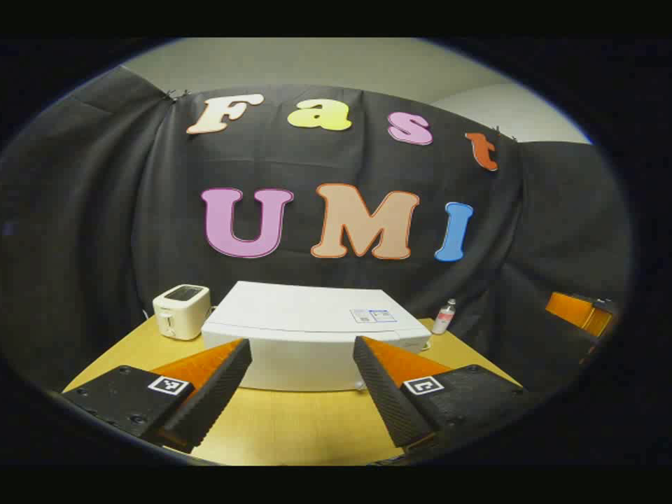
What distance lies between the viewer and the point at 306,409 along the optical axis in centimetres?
34.4

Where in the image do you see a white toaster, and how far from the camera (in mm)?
(181,311), 476 mm

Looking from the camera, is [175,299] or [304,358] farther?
[175,299]

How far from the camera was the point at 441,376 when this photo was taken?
8.5cm

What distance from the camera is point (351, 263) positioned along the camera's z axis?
0.73 m

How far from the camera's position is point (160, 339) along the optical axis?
1.587 feet

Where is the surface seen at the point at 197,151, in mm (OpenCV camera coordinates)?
(-474, -417, 610)

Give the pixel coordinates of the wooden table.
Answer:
[285, 428]

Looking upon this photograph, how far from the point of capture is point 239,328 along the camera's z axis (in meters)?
0.33

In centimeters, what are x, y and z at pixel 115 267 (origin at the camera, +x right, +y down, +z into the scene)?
(-74.6, 5.6, 48.3)

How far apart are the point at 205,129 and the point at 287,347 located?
836 millimetres

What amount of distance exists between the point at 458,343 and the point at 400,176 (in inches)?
29.05

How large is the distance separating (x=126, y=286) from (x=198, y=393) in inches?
33.59

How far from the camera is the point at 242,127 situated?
0.62 metres

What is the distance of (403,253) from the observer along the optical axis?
740mm

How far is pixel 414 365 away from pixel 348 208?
63.7 cm

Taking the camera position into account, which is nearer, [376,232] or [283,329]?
[283,329]

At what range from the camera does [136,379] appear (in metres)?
0.05

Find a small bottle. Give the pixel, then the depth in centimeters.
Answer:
[443,316], 70.1 centimeters

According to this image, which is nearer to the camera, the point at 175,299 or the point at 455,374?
the point at 455,374
